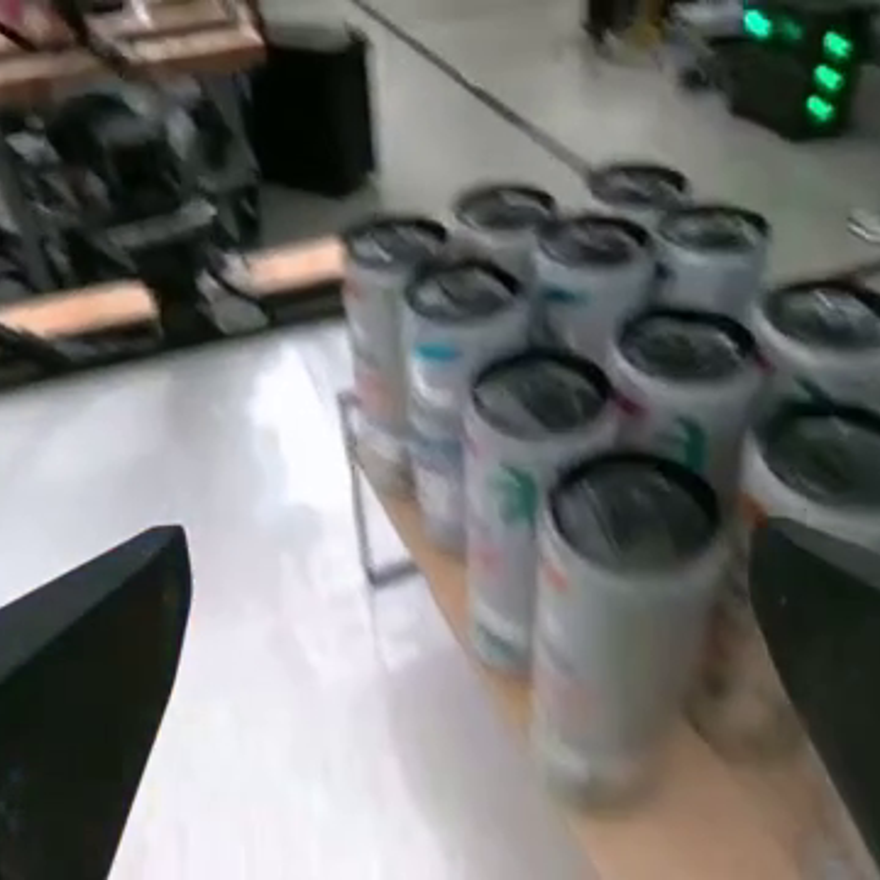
Shift needed to aim at the silver canned beverage at 595,248, excluding any forward motion (cm)?
Right 8.6cm, up 0.9cm.
How far is it, along the gripper's heading, from the fingertips to the silver canned beverage at 595,248 (cm)?
29.2cm.
Verify: TCP axis passes within 5.1cm of the can at 685,377. Reply YES or NO.
NO.
